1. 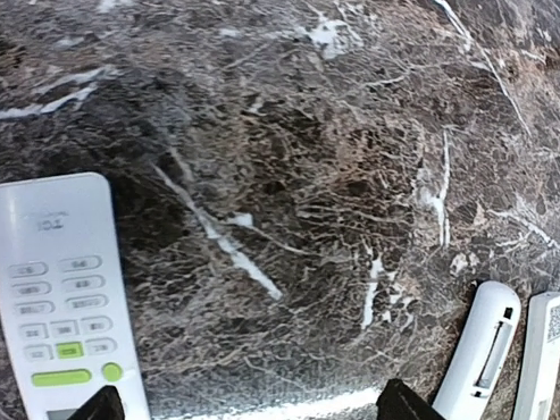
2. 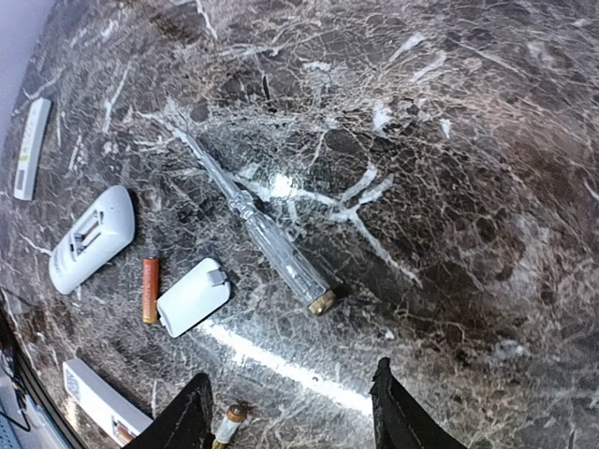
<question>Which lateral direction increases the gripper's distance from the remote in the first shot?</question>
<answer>right</answer>
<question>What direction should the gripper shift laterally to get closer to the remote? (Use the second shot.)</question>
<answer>left</answer>
